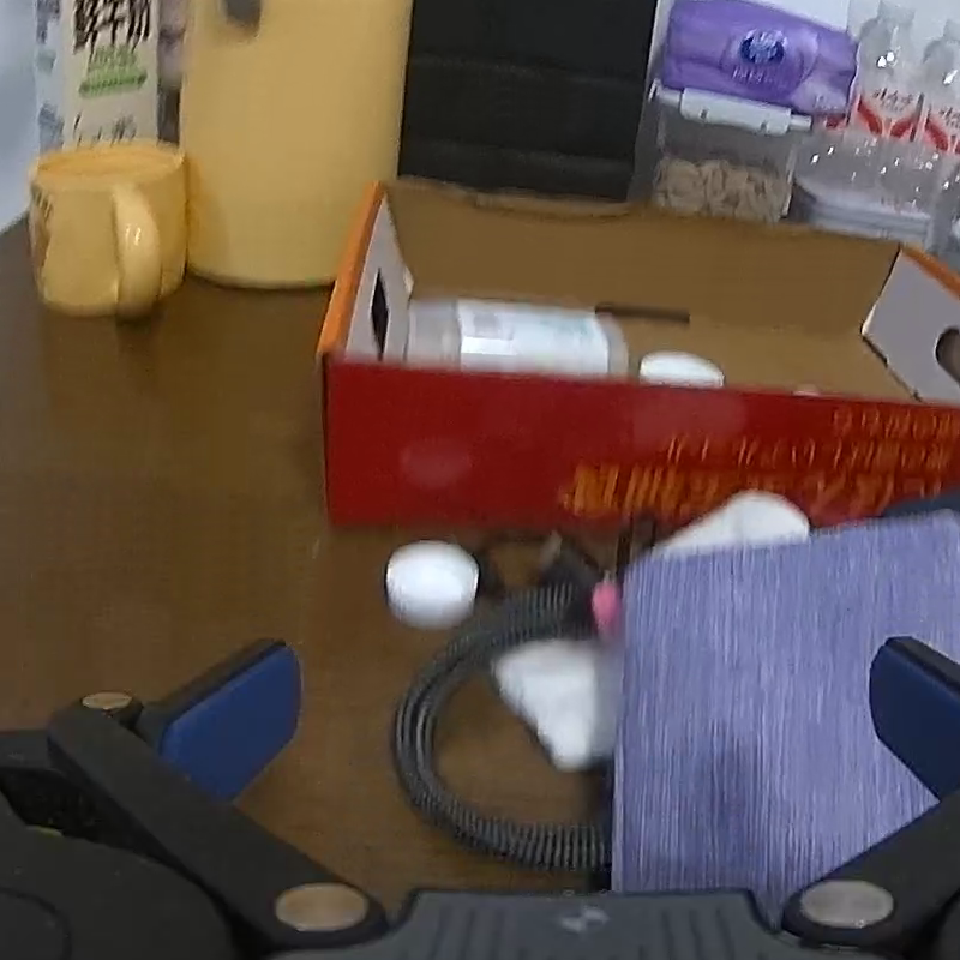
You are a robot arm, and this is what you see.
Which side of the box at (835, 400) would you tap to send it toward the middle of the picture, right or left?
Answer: Right.
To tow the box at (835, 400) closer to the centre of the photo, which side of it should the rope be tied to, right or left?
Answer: Left.
